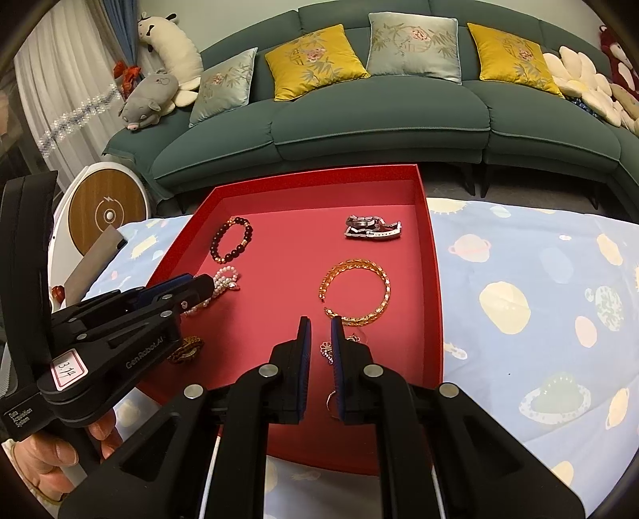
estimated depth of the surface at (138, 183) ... 37.0 in.
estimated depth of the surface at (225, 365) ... 6.8 in.
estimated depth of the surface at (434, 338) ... 4.7 in.
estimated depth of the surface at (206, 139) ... 32.5 in.
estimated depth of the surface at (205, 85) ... 38.7 in.
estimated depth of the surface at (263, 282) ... 8.8 in.
